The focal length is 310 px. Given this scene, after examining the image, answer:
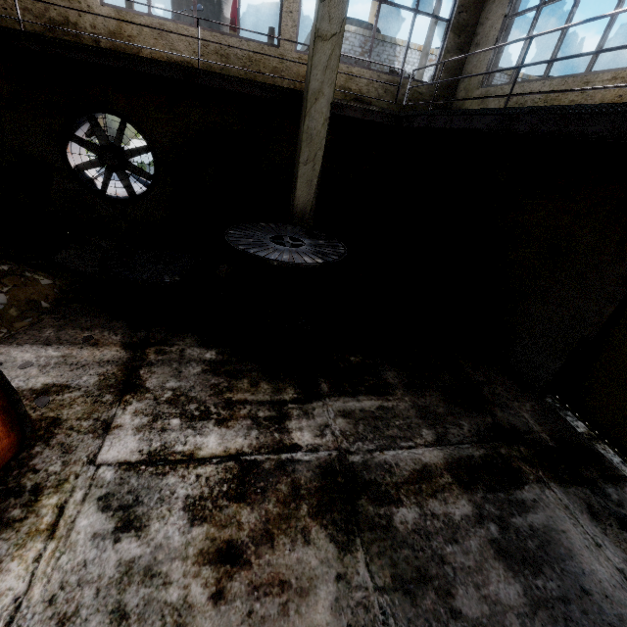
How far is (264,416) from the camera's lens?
4.31 meters

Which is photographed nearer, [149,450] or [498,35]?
[149,450]

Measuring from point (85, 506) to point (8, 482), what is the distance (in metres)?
0.85

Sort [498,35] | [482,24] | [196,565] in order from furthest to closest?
1. [482,24]
2. [498,35]
3. [196,565]

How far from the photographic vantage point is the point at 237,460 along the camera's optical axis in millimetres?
3697

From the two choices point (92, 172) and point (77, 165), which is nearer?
point (77, 165)

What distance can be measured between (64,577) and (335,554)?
7.60 ft

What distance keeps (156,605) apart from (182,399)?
223 cm

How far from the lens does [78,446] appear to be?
354 centimetres

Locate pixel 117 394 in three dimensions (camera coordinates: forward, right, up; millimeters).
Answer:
(4238, -2656, -1093)

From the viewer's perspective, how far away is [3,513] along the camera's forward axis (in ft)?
9.47

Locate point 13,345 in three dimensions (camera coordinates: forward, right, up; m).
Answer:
(4.70, -4.50, -0.48)

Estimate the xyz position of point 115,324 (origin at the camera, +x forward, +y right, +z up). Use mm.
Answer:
(5504, -3483, -198)

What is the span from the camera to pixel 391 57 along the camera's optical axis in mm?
26391

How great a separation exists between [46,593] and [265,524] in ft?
5.82

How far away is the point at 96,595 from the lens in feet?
8.28

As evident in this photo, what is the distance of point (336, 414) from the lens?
4551mm

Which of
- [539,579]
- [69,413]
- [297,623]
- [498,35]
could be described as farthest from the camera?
[498,35]

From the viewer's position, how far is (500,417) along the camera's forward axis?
5047 millimetres

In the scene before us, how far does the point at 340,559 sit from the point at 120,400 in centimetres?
328

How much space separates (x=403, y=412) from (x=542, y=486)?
74.8 inches

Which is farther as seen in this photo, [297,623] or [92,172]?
[92,172]

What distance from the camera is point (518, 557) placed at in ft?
10.8
